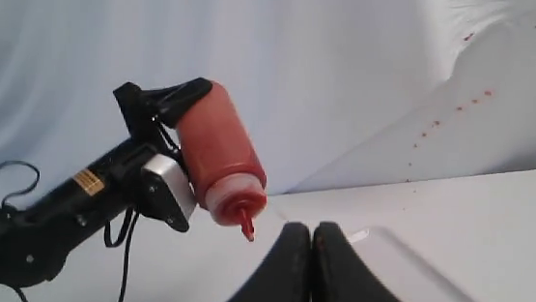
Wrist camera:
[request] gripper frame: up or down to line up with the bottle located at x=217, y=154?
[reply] down
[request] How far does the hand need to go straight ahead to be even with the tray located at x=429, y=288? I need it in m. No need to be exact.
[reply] 0.34 m
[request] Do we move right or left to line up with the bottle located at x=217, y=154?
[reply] left
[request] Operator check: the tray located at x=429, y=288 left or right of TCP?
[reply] right
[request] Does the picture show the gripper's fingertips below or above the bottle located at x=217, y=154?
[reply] below
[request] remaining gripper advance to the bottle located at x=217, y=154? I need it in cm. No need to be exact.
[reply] 29 cm
